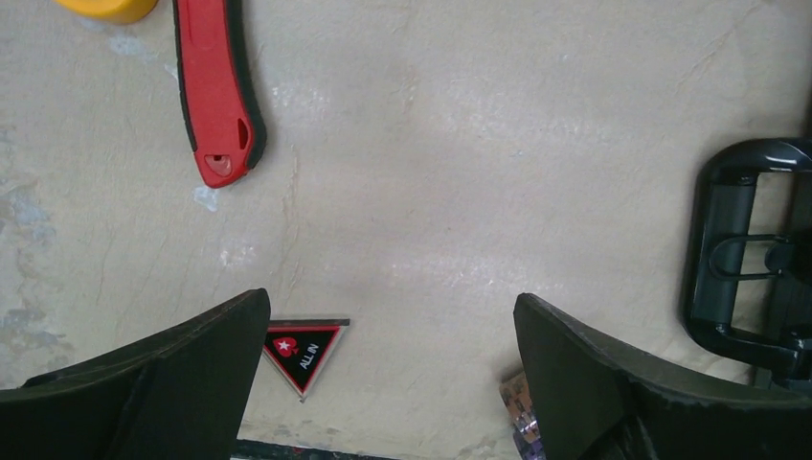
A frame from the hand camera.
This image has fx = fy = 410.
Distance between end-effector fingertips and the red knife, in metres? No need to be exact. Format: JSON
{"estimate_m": 0.15}
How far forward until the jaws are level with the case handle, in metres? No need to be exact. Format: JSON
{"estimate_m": 0.07}
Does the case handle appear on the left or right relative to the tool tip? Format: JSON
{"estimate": "right"}
